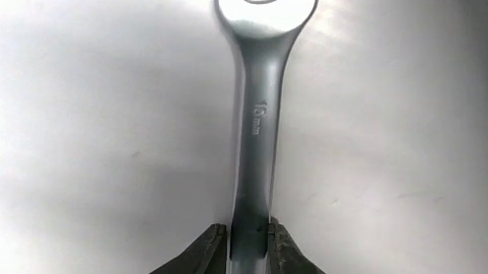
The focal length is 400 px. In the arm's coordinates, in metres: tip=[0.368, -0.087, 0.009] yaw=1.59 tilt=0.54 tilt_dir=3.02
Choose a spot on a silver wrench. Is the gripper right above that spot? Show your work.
Silver wrench: at (264, 29)
Spot straight below the gripper: (245, 231)
Offset right in the image ≈ 0.006 m
Offset up in the image ≈ 0.070 m
Image right, in the arm's axes = (cos(yaw), sin(yaw)) = (cos(1.59), sin(1.59)) = (-0.019, 1.000)
Image up, in the arm's axes = (-sin(yaw), cos(yaw)) = (-1.000, -0.019)
Move = offset right × image right + offset up × image up = 0.006 × (-0.019, 1.000) + 0.070 × (-1.000, -0.019) = (-0.070, 0.005) m
New position = tip + move = (0.368, -0.087) + (-0.070, 0.005) = (0.298, -0.082) m
Distance to move = √((-0.070)² + 0.005²) = 0.070 m
Lined up (within 0.02 m)? 0.070 ≥ 0.02, so no
